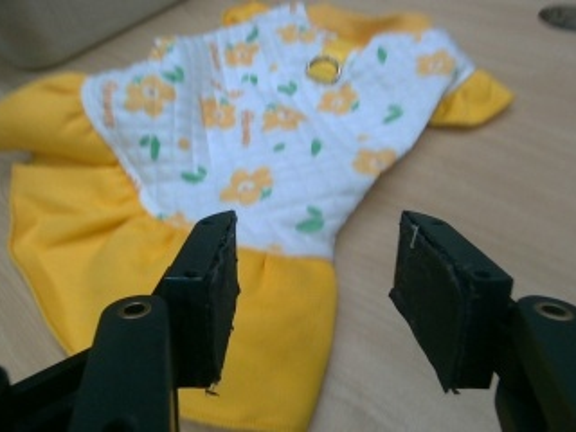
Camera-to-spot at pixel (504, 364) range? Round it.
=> 7 cm
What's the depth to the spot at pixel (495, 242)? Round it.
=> 20 cm
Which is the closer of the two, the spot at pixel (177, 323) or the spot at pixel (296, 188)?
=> The spot at pixel (177, 323)
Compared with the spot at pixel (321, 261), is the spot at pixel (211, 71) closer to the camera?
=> No
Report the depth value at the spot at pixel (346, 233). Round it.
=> 21 cm
